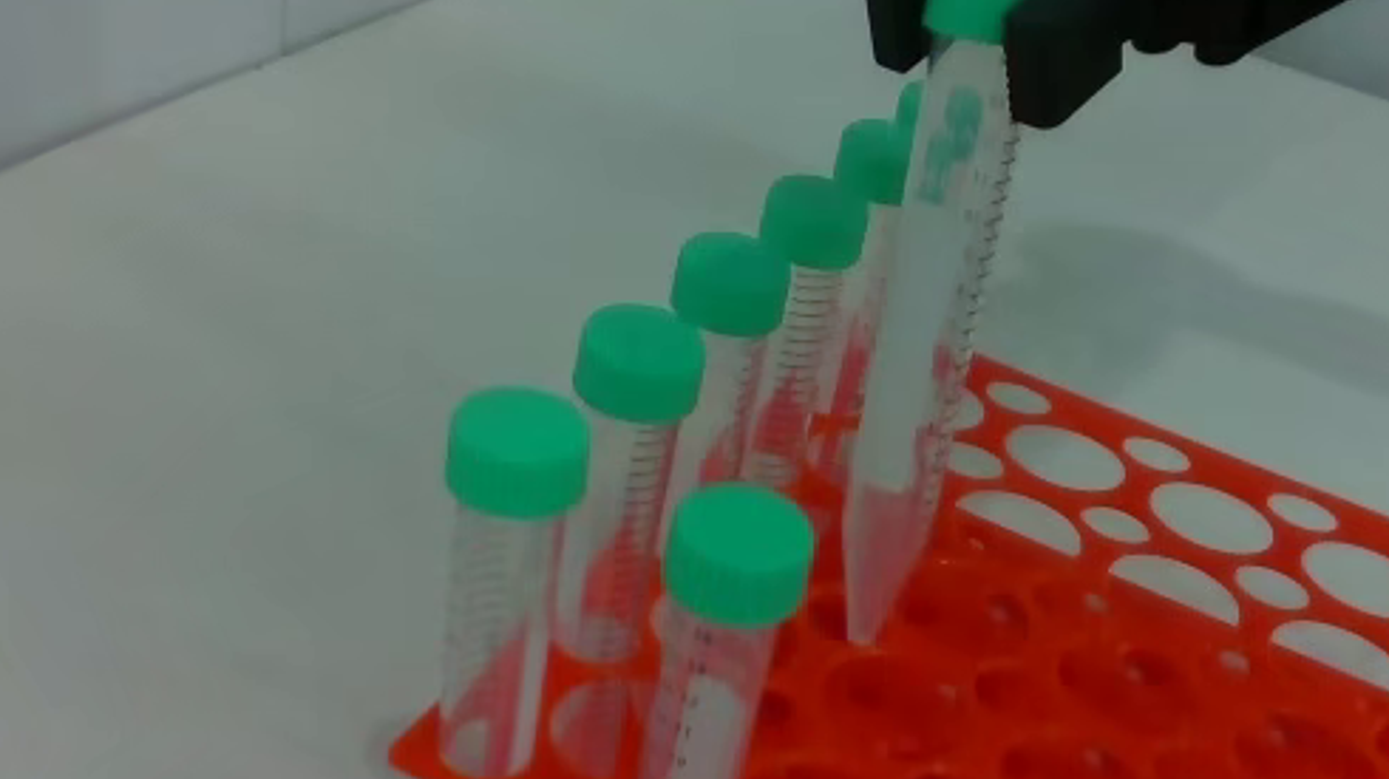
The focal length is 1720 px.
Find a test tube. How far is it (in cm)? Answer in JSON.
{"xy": [925, 307], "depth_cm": 31.8}
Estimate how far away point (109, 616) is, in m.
0.37
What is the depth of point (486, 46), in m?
0.67
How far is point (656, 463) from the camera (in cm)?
28.7
